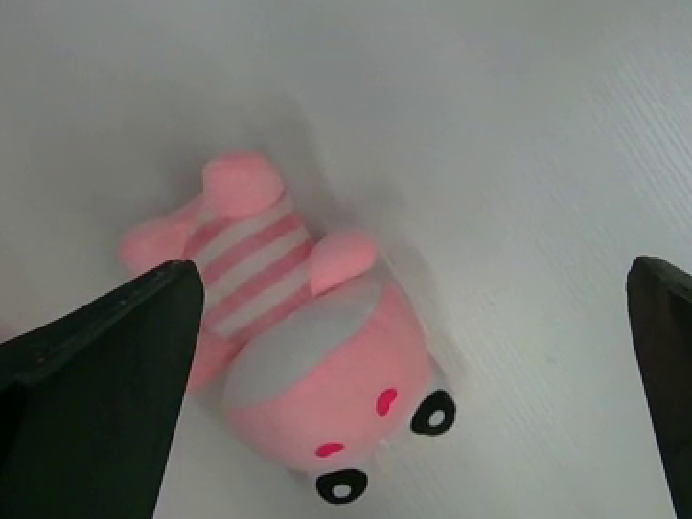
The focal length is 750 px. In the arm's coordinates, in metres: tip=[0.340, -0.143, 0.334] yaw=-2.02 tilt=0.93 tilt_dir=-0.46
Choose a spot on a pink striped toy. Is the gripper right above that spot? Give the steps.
Pink striped toy: pixel (317, 343)
Where the gripper would land: (413, 246)
Error right in the image ≈ -0.050 m
Error up in the image ≈ -0.048 m
Image right, in the arm's axes = (cos(yaw), sin(yaw)) = (cos(-2.02), sin(-2.02)) = (-0.434, -0.901)
Image up, in the arm's axes = (-sin(yaw), cos(yaw)) = (0.901, -0.434)
Move = error right × image right + error up × image up = -0.050 × (-0.434, -0.901) + (-0.048) × (0.901, -0.434) = (-0.022, 0.066) m
Goal = tip + move = (0.340, -0.143) + (-0.022, 0.066) = (0.318, -0.077) m
Distance to move = √((-0.022)² + 0.066²) = 0.070 m
Lined up (within 0.02 m)? 0.070 ≥ 0.02, so no
